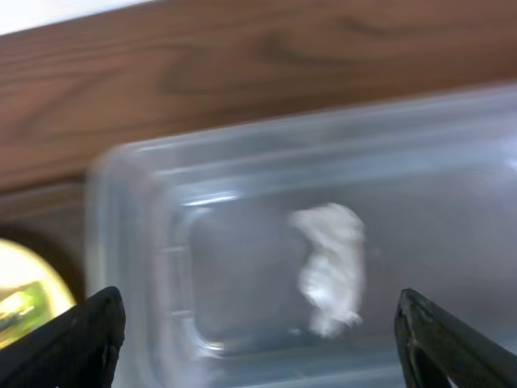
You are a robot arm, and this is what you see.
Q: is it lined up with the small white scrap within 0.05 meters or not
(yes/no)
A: no
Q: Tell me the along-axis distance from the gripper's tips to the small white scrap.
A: The small white scrap: 0.13 meters.
